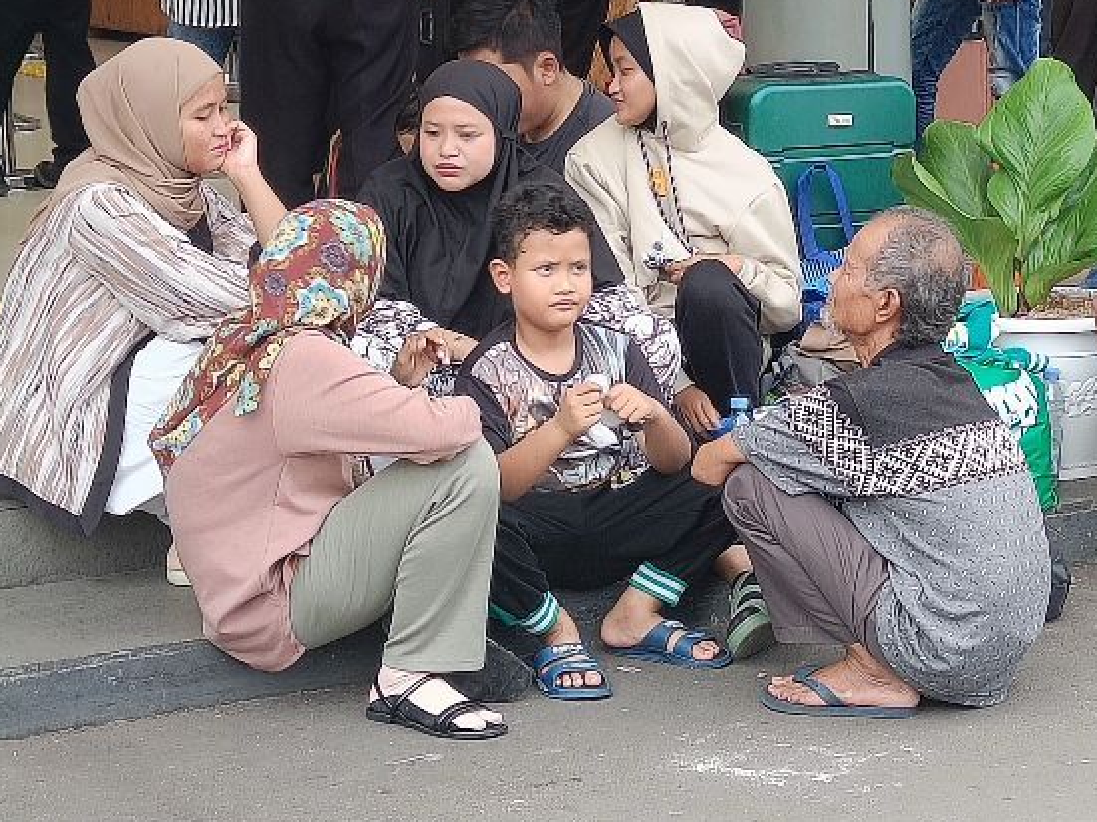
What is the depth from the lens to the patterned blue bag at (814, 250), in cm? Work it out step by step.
Edges: (811, 163), (827, 326)
Real span across the line of sight ~ 39.2 cm
Apparent span = sqrt((827 - 811)**2 + (326 - 163)**2) = 164 px
Focal length ~ 2720 px
Depth = focal length * real span / apparent span = 2720 * 39.2 / 164 = 650.1 cm
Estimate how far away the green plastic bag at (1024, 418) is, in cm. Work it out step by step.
Edges: (956, 351), (1051, 514)
Real span across the line of sight ~ 40.7 cm
Apparent span = sqrt((1051 - 956)**2 + (514 - 351)**2) = 189 px
Depth = focal length * real span / apparent span = 2720 * 40.7 / 189 = 585.7 cm
